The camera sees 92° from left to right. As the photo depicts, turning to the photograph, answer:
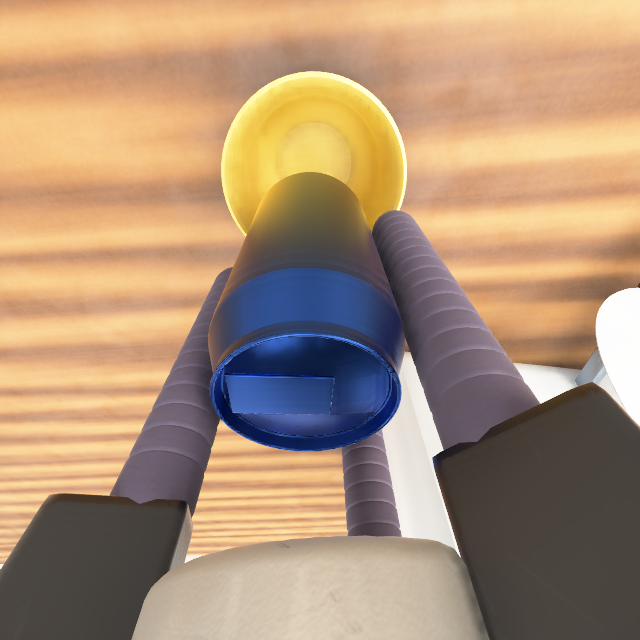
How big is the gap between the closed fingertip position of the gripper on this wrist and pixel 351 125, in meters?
0.099

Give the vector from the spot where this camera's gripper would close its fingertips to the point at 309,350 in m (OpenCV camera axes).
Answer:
(-0.005, 0.020, -0.077)

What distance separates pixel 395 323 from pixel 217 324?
1.61 inches

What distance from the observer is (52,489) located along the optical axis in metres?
0.484

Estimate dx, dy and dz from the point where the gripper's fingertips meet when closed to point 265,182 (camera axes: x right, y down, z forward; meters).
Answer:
(-0.036, -0.069, 0.046)

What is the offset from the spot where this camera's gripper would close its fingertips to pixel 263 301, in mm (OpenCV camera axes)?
(-14, 10, -77)

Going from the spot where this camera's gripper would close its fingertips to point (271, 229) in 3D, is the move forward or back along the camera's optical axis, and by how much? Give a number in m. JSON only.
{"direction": "back", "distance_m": 0.054}

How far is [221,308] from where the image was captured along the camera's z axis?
0.070 meters

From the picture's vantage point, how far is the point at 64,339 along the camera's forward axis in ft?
0.933

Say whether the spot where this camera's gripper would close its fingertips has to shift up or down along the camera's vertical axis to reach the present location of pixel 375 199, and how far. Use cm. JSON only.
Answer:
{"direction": "up", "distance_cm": 5.6}

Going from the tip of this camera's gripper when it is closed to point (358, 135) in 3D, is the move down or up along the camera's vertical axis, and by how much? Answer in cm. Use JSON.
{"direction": "up", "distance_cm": 8.9}

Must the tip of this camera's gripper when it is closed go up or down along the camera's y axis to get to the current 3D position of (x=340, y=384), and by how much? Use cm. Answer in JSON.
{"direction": "down", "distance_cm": 2.9}

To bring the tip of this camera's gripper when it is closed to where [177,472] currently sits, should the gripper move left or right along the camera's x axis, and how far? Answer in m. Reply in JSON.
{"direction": "left", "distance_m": 0.032}

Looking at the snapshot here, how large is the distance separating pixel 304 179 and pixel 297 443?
9.6cm

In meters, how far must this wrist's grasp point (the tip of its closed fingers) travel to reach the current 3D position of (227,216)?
0.116

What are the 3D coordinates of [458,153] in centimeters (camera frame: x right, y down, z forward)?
(8.7, -10.4, 19.1)

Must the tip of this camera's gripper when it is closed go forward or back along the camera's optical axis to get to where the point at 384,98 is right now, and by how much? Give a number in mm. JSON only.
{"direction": "forward", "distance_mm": 33}

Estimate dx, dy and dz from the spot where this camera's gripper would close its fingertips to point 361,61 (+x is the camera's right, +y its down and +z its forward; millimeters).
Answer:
(19, -124, 23)

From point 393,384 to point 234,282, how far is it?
44 millimetres

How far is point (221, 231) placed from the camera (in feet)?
0.725
